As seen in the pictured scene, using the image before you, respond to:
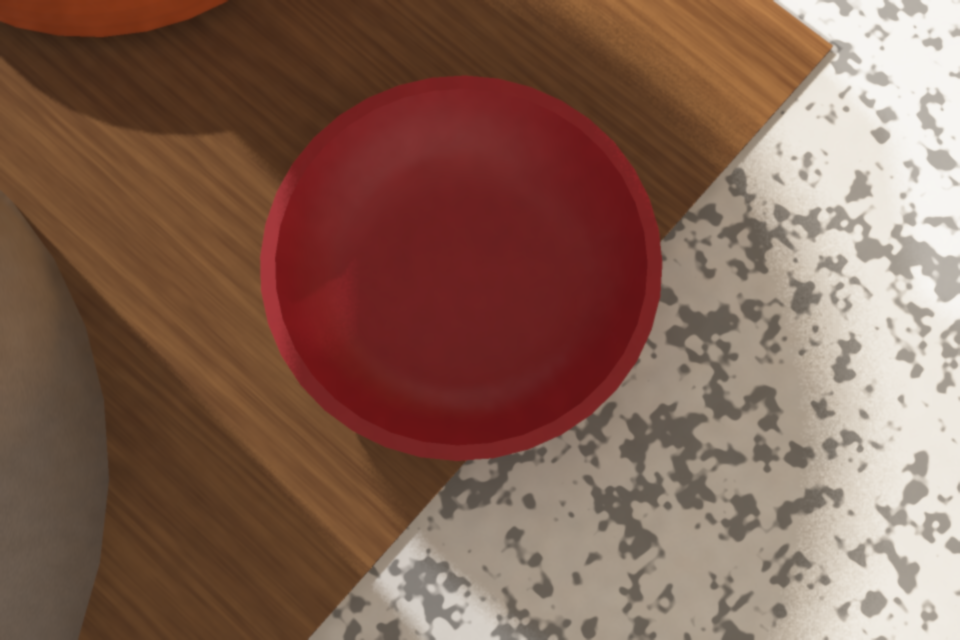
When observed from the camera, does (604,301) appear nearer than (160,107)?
Yes

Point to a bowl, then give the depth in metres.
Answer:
(461, 268), 0.254 metres

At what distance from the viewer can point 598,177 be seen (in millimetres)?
248

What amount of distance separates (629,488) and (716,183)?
7.1 cm

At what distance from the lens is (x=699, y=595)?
24.3 centimetres

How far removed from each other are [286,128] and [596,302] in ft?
0.263

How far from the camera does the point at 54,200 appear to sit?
262mm

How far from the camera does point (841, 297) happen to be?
0.847ft

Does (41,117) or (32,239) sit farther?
(41,117)

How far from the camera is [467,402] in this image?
244 millimetres

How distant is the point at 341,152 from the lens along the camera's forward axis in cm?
24.8

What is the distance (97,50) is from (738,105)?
146 mm

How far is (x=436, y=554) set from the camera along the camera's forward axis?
0.803 feet

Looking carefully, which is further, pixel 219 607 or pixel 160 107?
pixel 160 107

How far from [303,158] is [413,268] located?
33mm

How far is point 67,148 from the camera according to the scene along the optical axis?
26.5cm

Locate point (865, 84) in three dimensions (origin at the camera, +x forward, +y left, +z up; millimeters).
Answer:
(271, -88, 53)

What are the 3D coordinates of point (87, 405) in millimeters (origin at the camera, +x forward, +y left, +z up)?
(238, 78, -17)
